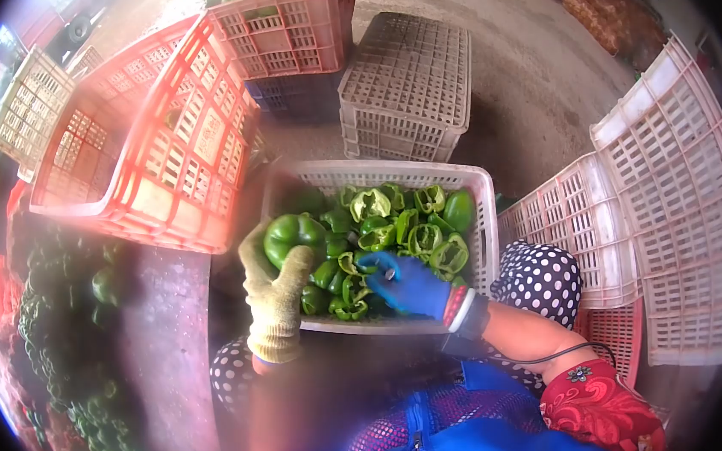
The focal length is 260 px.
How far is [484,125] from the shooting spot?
911mm

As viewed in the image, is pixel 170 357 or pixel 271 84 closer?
pixel 170 357

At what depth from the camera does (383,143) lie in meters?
0.733

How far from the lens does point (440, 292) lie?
0.356 metres

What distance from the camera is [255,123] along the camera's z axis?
50.4 centimetres

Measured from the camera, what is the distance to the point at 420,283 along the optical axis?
361 millimetres

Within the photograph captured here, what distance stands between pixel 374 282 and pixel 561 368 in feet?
0.982

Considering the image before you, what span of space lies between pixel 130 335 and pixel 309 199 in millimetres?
590

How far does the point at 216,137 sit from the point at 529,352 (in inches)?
23.01

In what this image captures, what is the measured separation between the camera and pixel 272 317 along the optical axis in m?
0.266

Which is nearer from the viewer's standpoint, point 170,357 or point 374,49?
point 170,357

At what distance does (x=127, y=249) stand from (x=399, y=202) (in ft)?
2.224

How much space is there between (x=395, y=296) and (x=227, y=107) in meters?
0.425

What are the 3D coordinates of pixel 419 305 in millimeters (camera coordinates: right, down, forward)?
(82, 112, 353)

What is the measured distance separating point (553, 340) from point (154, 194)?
540 millimetres

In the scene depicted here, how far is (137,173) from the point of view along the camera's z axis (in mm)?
212

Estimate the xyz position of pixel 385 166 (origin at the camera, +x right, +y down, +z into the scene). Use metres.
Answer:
(0.053, -0.129, 0.567)

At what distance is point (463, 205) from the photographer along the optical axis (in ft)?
1.927

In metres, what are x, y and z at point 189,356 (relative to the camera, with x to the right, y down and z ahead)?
(-0.342, 0.268, 0.397)

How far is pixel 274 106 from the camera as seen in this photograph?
79.3 centimetres
